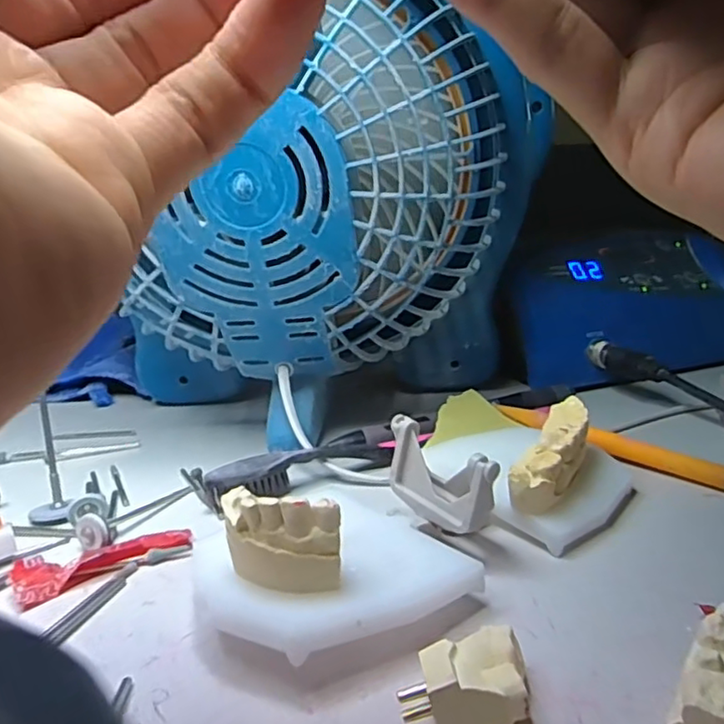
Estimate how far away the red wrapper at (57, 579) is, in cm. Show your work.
Edge pixels: (14, 600), (191, 531)
Actual span ≈ 6.0 cm
Apparent span = √((191 - 14)² + (600 - 531)²) = 190 px
Focal length ≈ 610 px
Depth = focal length × actual span / apparent span = 610 × 6.0 / 190 = 19.3 cm
